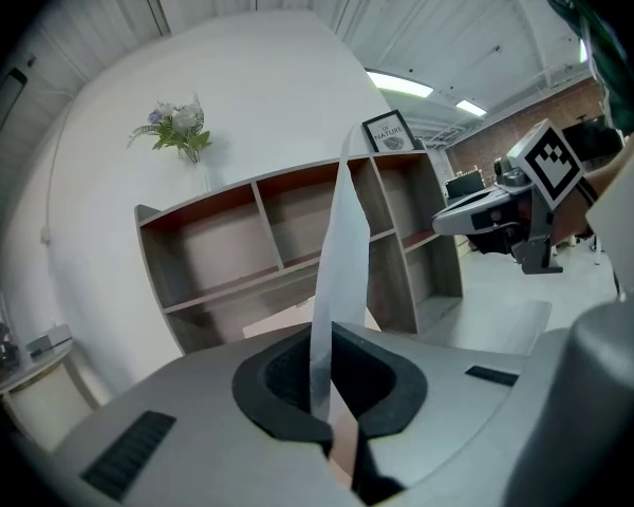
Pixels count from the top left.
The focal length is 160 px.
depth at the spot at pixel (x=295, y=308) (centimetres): 41
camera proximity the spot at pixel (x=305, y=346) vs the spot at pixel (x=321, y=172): spot at pixel (x=305, y=346)
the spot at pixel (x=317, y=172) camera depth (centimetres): 40
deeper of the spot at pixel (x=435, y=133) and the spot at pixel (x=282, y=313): spot at pixel (x=435, y=133)
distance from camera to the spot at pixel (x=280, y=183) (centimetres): 39
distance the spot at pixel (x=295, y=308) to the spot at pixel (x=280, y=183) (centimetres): 33
